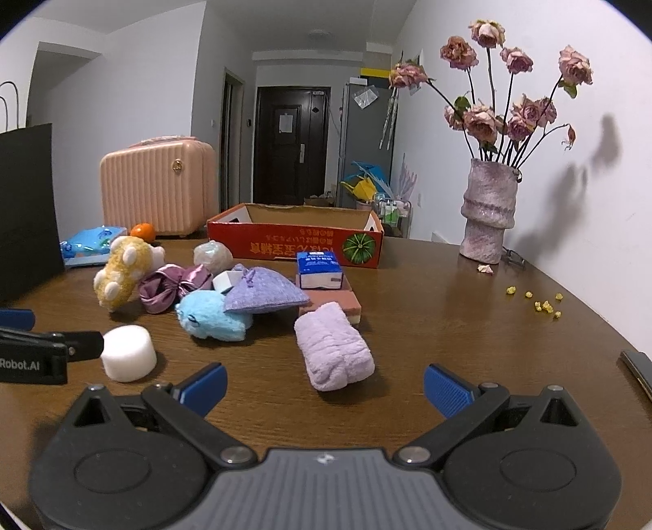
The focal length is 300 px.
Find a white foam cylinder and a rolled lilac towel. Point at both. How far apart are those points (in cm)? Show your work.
White foam cylinder: at (128, 353), depth ≈ 23.3 cm
Rolled lilac towel: at (332, 346), depth ≈ 24.3 cm
Difference across the image ≈ 18.8 cm
Depth difference = 24.3 - 23.3 = 1.0 cm
Straight-line distance = √(difference across the image² + depth difference²) = √(18.8² + 1.0²) = 18.8 cm
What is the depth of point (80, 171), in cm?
241.6
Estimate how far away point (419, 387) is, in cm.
27.0
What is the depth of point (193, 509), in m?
0.04
